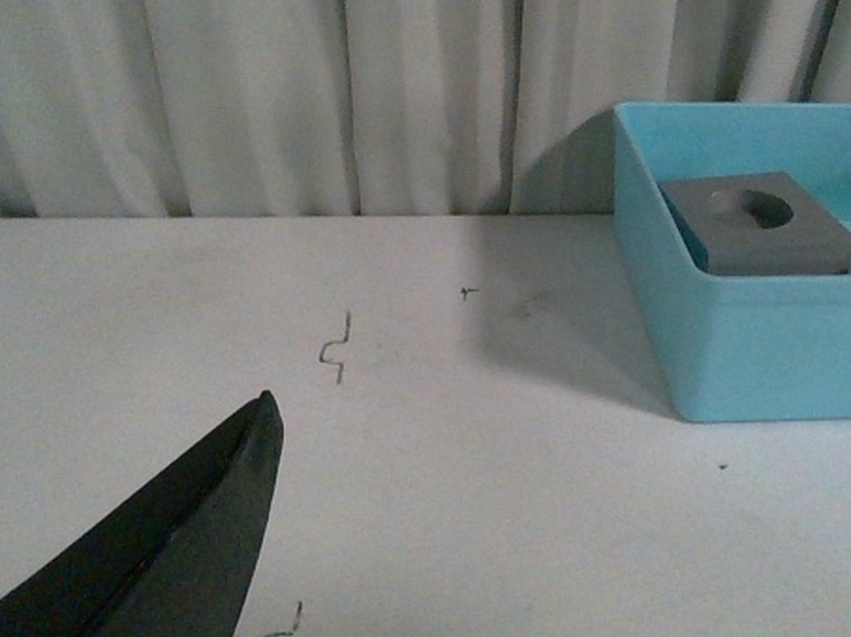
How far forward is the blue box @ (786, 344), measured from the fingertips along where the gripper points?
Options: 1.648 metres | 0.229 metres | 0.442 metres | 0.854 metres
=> 0.229 metres
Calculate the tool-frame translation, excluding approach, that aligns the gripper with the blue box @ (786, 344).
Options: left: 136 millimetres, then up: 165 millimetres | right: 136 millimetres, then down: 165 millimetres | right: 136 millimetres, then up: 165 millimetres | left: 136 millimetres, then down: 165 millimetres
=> right: 136 millimetres, then down: 165 millimetres
